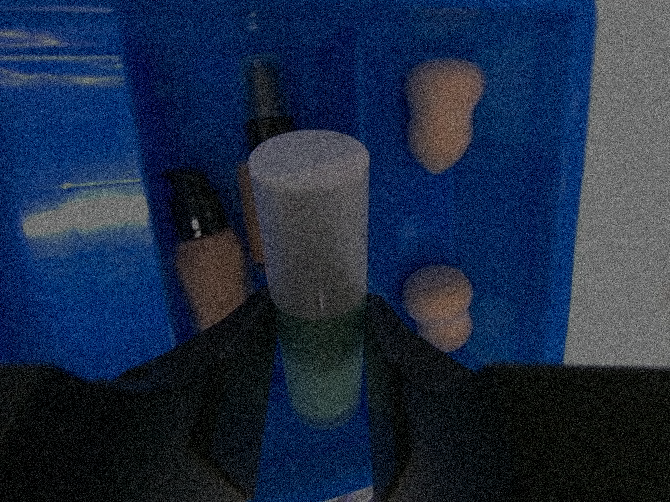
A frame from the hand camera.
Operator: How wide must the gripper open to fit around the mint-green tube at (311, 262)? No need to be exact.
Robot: 28 millimetres.
